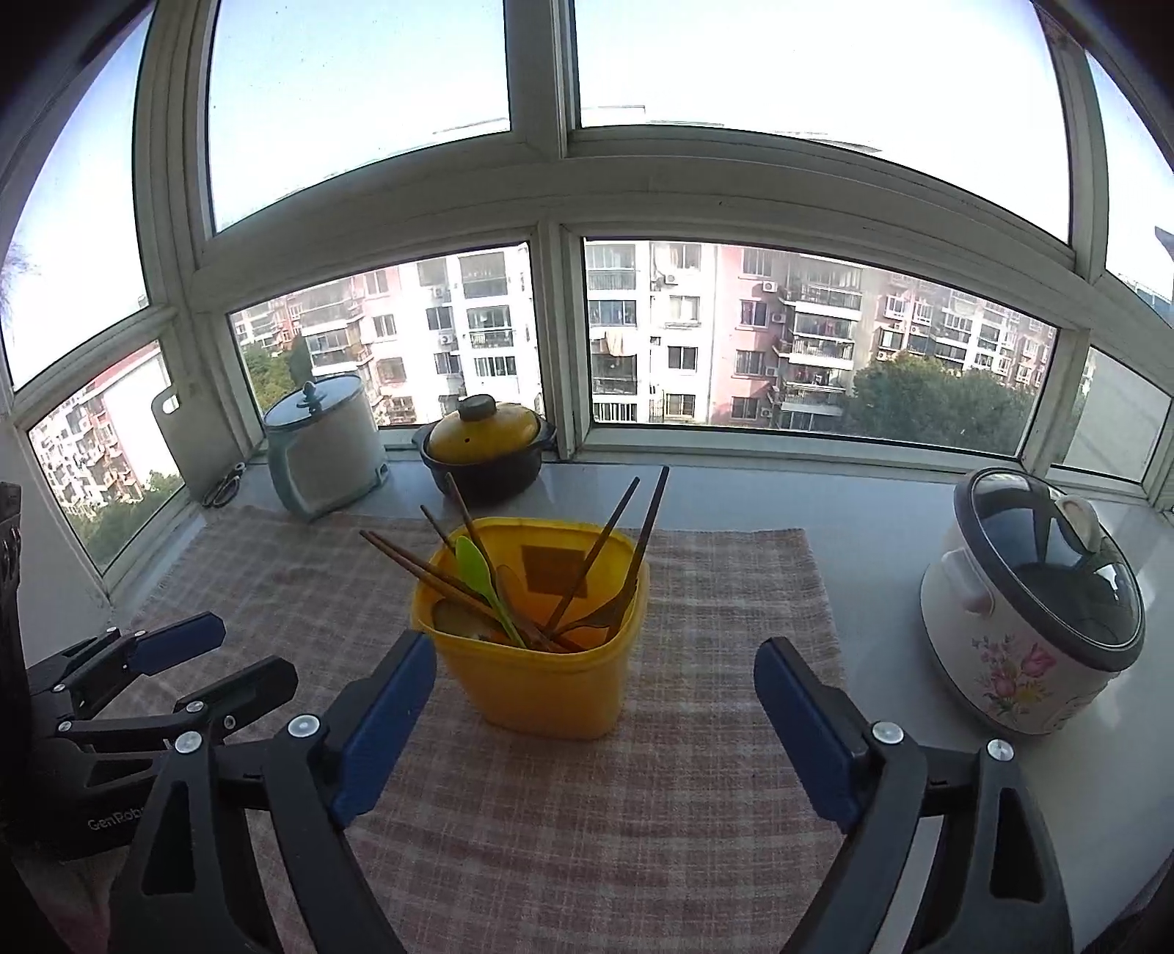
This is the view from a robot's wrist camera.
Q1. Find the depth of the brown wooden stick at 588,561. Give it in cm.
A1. 31.1cm

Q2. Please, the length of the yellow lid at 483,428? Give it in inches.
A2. 5.6in

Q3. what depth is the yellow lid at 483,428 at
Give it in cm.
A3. 53.7cm

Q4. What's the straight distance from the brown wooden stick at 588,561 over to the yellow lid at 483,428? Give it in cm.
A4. 29.4cm

